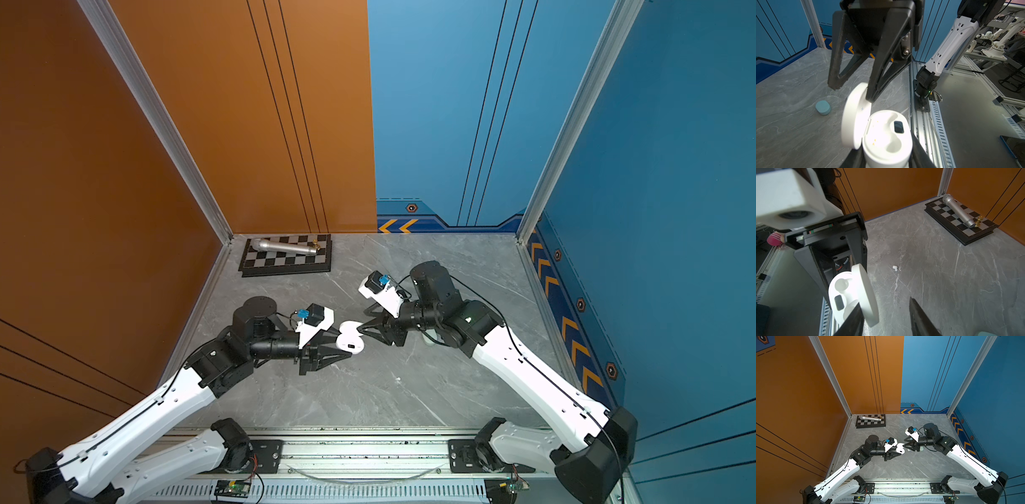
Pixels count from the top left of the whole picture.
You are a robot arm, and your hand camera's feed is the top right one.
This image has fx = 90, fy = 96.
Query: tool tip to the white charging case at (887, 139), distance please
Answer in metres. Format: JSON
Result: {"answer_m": 0.024}
